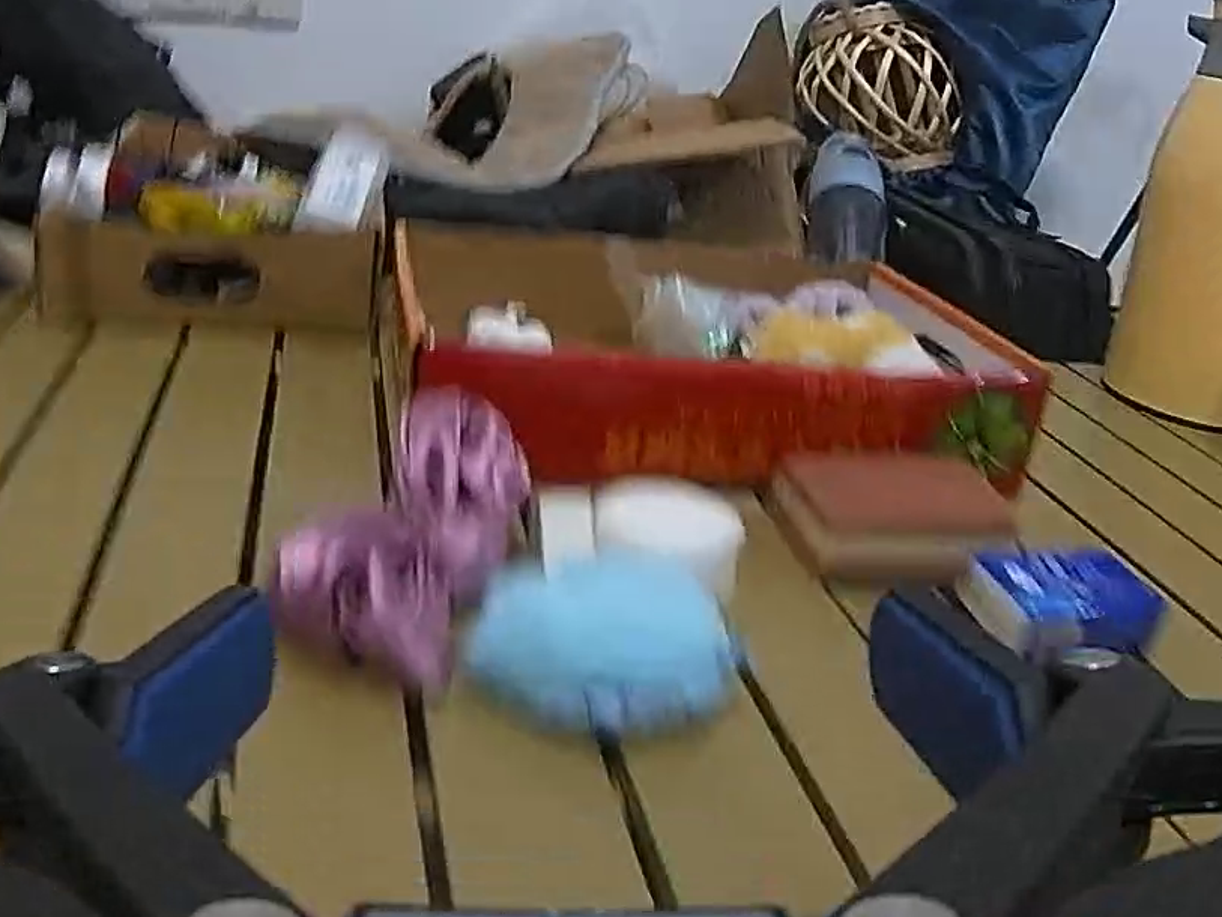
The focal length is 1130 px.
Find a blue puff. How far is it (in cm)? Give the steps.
Pixel: (620, 642)
Endpoints: (466, 671), (727, 627)
Size in pixels = sqrt((727 - 466)**2 + (671 - 627)**2) = 265 px
Real size ~ 8.6 cm
Distance from the camera = focal length * real size / size in pixels = 1130 * 8.6 / 265 = 36.7 cm
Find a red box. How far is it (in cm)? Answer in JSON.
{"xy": [594, 412], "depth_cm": 49.9}
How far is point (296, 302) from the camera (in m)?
0.673
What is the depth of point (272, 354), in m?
0.645
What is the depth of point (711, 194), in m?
0.945
